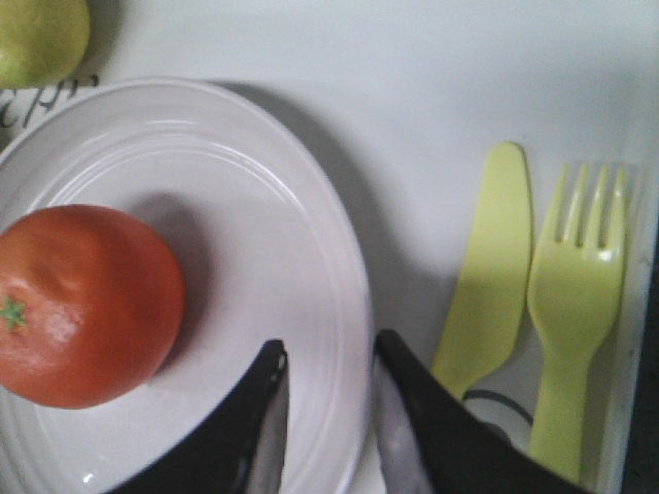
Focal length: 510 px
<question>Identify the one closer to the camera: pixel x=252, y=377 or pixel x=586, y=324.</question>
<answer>Pixel x=252, y=377</answer>
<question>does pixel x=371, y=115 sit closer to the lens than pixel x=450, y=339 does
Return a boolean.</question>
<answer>False</answer>
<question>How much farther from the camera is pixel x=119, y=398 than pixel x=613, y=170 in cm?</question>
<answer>5.2 centimeters</answer>
